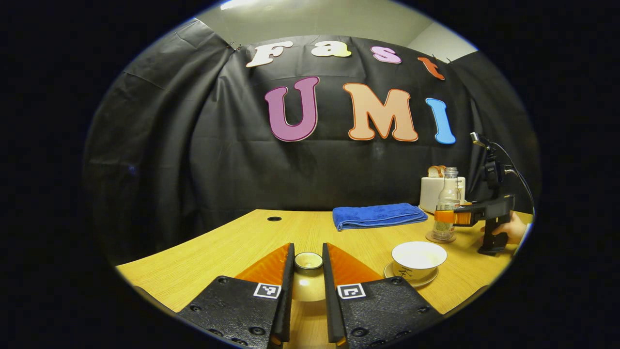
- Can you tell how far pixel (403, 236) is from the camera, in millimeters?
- Looks like 325mm.
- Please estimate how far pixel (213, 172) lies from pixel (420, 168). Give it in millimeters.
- Best guess: 923mm.
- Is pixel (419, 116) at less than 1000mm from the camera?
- yes
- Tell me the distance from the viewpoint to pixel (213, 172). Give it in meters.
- I'd estimate 0.584m.
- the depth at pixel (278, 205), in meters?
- 0.706m.
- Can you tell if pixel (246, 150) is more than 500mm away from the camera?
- yes
